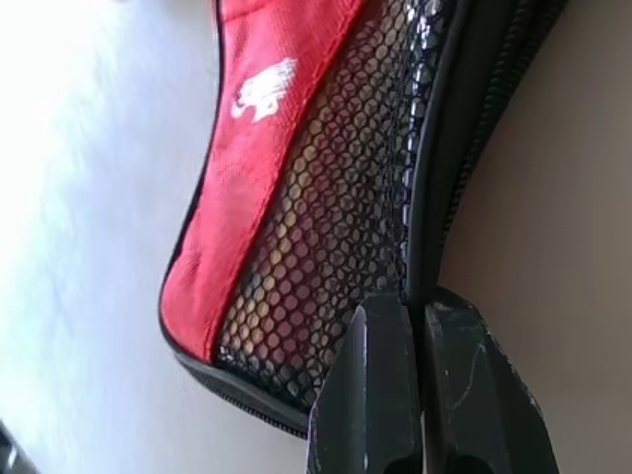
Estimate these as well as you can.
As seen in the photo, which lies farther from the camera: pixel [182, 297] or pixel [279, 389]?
Probably pixel [182, 297].
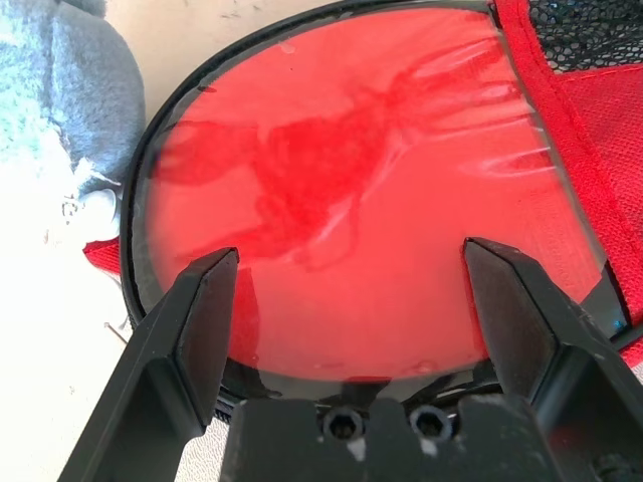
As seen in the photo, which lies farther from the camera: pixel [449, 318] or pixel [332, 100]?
Probably pixel [332, 100].
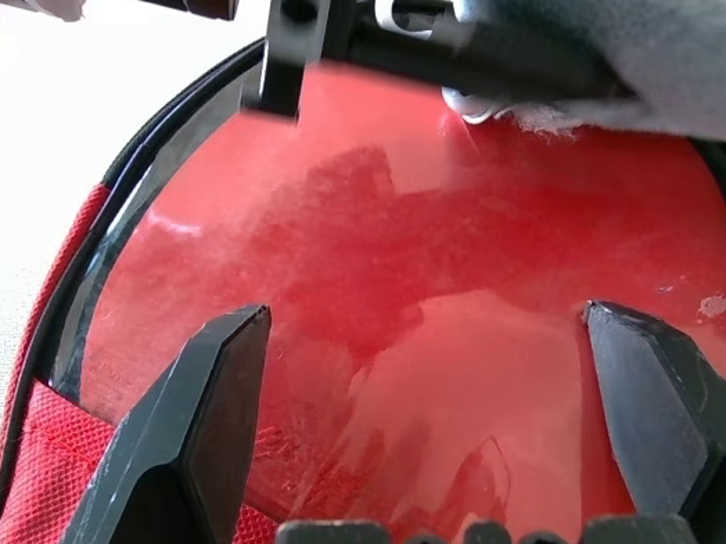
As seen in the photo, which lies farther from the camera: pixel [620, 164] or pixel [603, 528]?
Probably pixel [620, 164].
